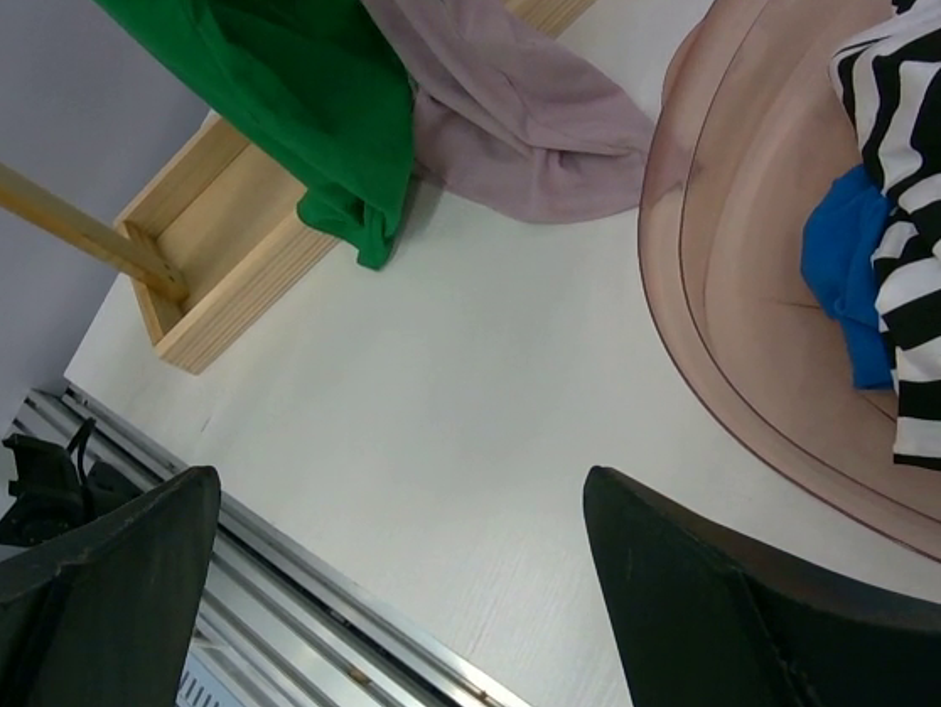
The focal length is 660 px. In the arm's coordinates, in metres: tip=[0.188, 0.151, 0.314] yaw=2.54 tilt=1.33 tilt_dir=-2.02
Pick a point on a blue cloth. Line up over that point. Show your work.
Blue cloth: at (845, 226)
Where the gripper would land: (667, 603)
Offset right in the image ≈ 0.135 m
Offset up in the image ≈ 0.187 m
Image right, in the arm's axes = (cos(yaw), sin(yaw)) = (cos(2.54), sin(2.54)) = (-0.824, 0.566)
Image up, in the arm's axes = (-sin(yaw), cos(yaw)) = (-0.566, -0.824)
Move = offset right × image right + offset up × image up = 0.135 × (-0.824, 0.566) + 0.187 × (-0.566, -0.824) = (-0.217, -0.078) m
New position = tip + move = (0.188, 0.151) + (-0.217, -0.078) = (-0.029, 0.073) m
Length of the move = √((-0.217)² + (-0.078)²) = 0.231 m
Lined up to begin with (within 0.02 m)? 0.231 ≥ 0.02, so no
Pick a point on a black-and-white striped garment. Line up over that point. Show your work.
Black-and-white striped garment: at (886, 70)
Where the gripper would land: (667, 603)
Offset right in the image ≈ 0.166 m
Offset up in the image ≈ 0.247 m
Image right, in the arm's axes = (cos(yaw), sin(yaw)) = (cos(2.54), sin(2.54)) = (-0.824, 0.566)
Image up, in the arm's axes = (-sin(yaw), cos(yaw)) = (-0.566, -0.824)
Move = offset right × image right + offset up × image up = 0.166 × (-0.824, 0.566) + 0.247 × (-0.566, -0.824) = (-0.277, -0.110) m
New position = tip + move = (0.188, 0.151) + (-0.277, -0.110) = (-0.089, 0.041) m
Length of the move = √((-0.277)² + (-0.110)²) = 0.298 m
Lined up to begin with (within 0.02 m)? 0.298 ≥ 0.02, so no
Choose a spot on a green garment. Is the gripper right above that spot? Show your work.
Green garment: at (287, 54)
Where the gripper would land: (667, 603)
Offset right in the image ≈ -0.168 m
Offset up in the image ≈ 0.369 m
Image right, in the arm's axes = (cos(yaw), sin(yaw)) = (cos(2.54), sin(2.54)) = (-0.824, 0.566)
Image up, in the arm's axes = (-sin(yaw), cos(yaw)) = (-0.566, -0.824)
Move = offset right × image right + offset up × image up = -0.168 × (-0.824, 0.566) + 0.369 × (-0.566, -0.824) = (-0.070, -0.399) m
New position = tip + move = (0.188, 0.151) + (-0.070, -0.399) = (0.118, -0.248) m
Length of the move = √((-0.070)² + (-0.399)²) = 0.405 m
Lined up (within 0.02 m)? 0.405 ≥ 0.02, so no
